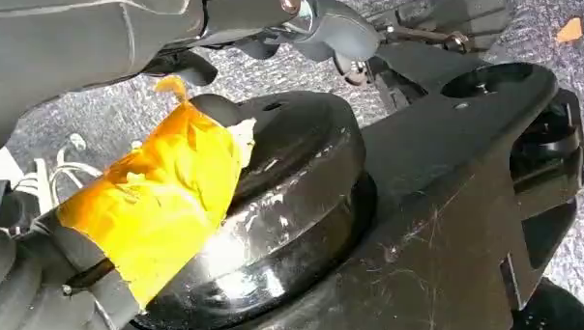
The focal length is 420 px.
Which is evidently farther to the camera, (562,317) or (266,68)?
(266,68)

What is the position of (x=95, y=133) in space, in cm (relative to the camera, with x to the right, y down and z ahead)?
(-43.2, -6.9, 88.6)

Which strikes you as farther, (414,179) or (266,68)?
(266,68)

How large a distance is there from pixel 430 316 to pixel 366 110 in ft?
1.632

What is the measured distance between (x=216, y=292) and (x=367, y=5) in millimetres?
521

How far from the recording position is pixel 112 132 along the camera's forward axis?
33.93 inches

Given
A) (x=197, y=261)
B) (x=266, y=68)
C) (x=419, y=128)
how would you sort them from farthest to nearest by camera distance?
(x=266, y=68)
(x=419, y=128)
(x=197, y=261)

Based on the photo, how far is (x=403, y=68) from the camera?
34.6 cm

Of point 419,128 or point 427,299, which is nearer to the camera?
point 427,299

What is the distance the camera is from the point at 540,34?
0.508 meters

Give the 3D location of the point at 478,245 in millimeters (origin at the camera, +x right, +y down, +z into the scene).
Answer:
(75, 32, 169)

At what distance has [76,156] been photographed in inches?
37.35

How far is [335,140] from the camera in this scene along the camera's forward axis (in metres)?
0.130

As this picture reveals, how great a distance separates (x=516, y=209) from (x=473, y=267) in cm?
4.0

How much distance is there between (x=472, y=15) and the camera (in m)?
0.512

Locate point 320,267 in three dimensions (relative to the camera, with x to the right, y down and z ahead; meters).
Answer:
(0.009, 0.032, 0.130)

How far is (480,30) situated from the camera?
1.694ft

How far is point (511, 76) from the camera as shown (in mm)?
240

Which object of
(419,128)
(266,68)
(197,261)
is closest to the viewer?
(197,261)

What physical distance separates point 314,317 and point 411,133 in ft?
0.363

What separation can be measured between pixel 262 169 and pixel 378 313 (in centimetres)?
6.4

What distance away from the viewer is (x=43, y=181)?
88.0cm

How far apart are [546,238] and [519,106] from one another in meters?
0.074
